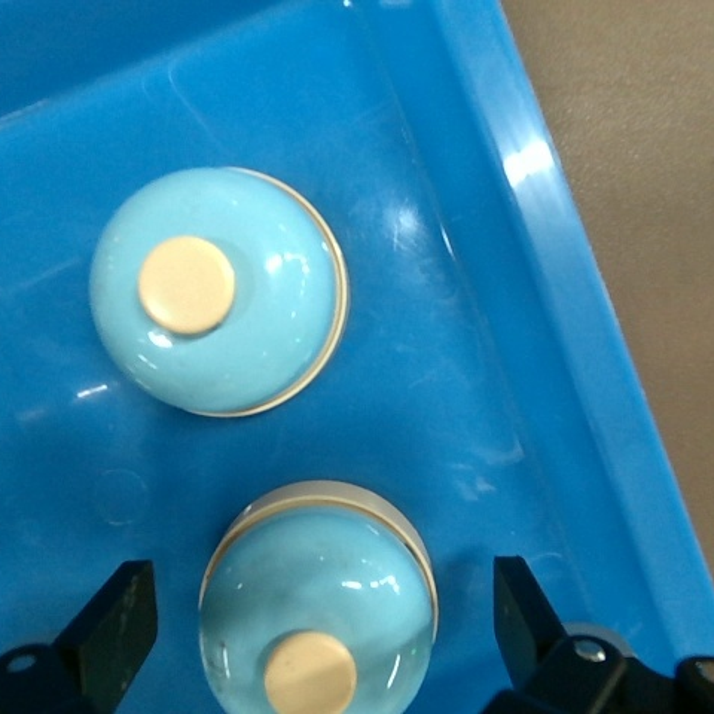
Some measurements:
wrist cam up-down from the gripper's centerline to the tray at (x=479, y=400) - Up: 2 inches.
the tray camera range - 6 inches.
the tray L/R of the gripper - Right.
